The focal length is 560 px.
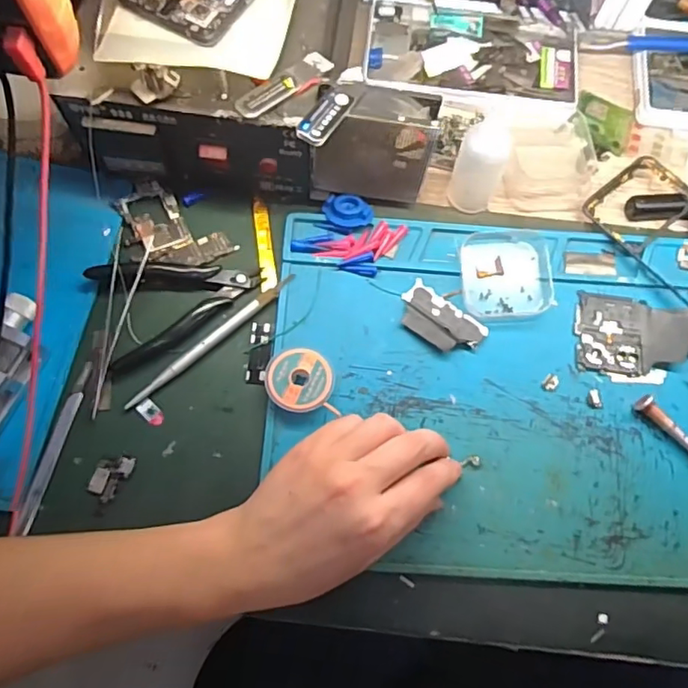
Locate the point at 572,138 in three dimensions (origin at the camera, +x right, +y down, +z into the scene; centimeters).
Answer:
(18.1, -16.2, 45.2)

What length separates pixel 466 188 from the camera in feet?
1.372

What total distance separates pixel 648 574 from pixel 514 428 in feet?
0.394

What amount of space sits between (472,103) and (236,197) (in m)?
0.210

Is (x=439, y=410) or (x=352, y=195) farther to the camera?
(x=352, y=195)

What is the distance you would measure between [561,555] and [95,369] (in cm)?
32.8

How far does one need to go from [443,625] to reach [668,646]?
13.9 cm

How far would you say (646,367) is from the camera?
39.6cm

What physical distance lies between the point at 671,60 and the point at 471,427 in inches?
14.67

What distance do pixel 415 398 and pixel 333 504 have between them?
0.112 meters

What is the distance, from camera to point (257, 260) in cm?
41.3

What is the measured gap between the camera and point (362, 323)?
0.398m

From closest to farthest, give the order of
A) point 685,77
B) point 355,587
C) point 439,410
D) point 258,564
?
1. point 258,564
2. point 355,587
3. point 439,410
4. point 685,77

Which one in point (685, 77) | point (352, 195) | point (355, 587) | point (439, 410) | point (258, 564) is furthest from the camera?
point (685, 77)

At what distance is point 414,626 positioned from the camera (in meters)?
0.340

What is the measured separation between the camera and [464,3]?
49.0cm

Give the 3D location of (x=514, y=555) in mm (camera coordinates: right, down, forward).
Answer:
(108, 134, 354)

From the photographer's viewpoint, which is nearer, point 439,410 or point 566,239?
point 439,410

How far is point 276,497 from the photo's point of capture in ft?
1.033

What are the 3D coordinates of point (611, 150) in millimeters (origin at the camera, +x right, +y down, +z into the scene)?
(215, -156, 460)

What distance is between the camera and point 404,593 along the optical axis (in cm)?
34.7

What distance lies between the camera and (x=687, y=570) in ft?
1.161

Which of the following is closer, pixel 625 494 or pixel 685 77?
pixel 625 494
